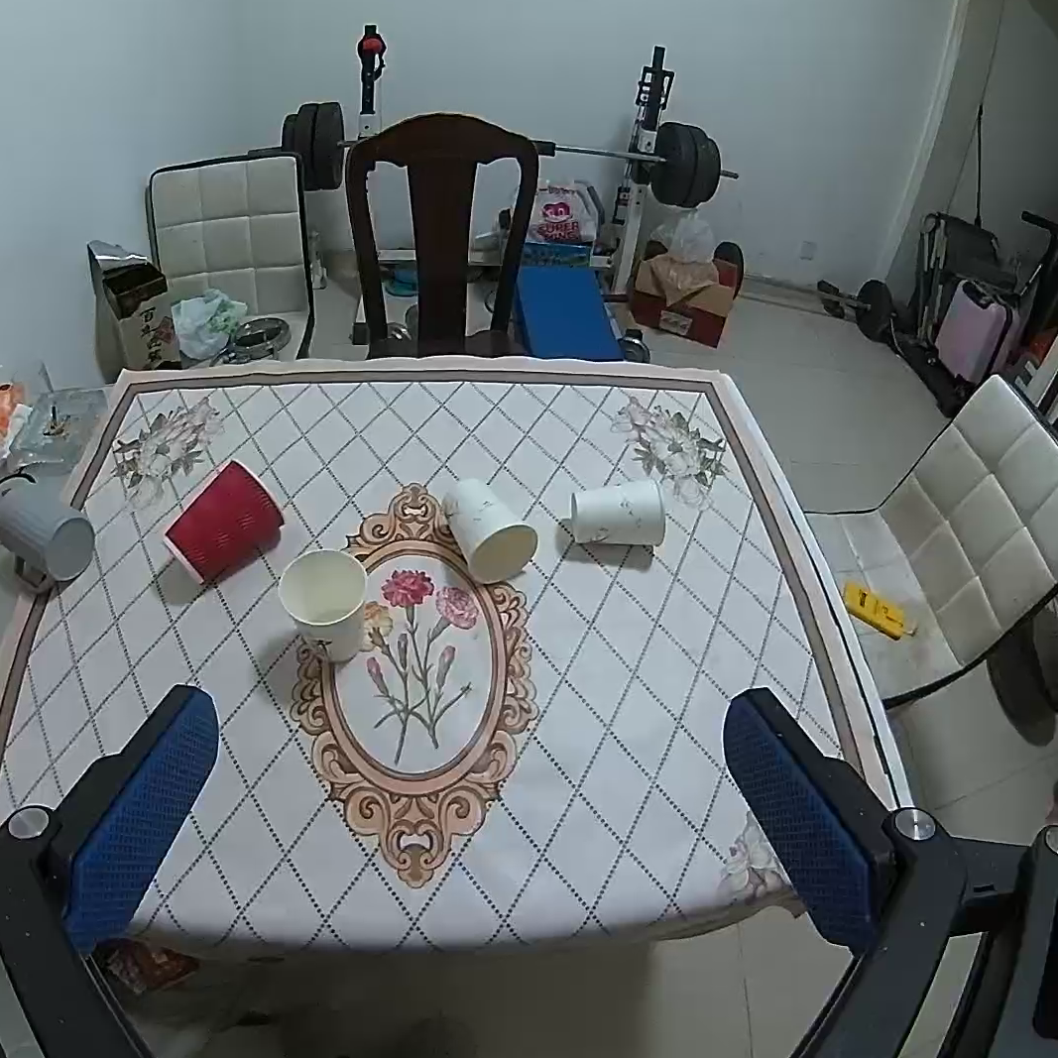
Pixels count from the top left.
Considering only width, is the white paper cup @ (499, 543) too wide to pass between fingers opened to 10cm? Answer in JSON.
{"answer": false}
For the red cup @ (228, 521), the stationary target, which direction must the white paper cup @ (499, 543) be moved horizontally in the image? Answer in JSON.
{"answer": "left"}
